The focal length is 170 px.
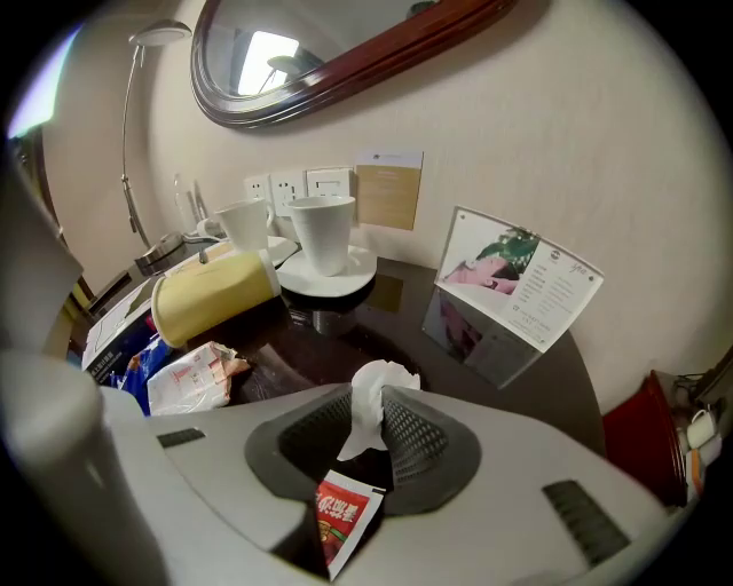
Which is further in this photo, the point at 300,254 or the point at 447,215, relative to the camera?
the point at 300,254

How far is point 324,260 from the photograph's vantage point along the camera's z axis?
0.216 m

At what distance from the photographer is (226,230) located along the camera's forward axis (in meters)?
0.214

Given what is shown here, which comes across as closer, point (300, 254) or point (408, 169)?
point (408, 169)

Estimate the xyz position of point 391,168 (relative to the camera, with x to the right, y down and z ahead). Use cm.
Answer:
(3.4, -19.1, 22.4)

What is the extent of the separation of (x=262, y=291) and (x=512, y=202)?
34.5 cm

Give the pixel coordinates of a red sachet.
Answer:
[344,515]

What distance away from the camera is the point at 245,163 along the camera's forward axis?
283 mm

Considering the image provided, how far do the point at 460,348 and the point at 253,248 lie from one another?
1.055 ft

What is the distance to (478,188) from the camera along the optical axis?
0.195 meters

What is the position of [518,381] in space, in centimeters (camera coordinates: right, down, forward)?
(14.6, 8.4, 12.6)

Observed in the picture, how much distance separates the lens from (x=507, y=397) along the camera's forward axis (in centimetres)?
11.6

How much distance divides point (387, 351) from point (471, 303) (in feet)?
0.453

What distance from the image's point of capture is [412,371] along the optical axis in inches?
5.54

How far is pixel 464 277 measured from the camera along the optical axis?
0.207m

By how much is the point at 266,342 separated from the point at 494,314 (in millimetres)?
264

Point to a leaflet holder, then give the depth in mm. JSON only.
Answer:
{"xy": [518, 285], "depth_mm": 156}

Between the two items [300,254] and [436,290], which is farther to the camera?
[300,254]

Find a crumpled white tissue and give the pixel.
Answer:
(369,401)

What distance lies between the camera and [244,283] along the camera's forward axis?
0.509 feet
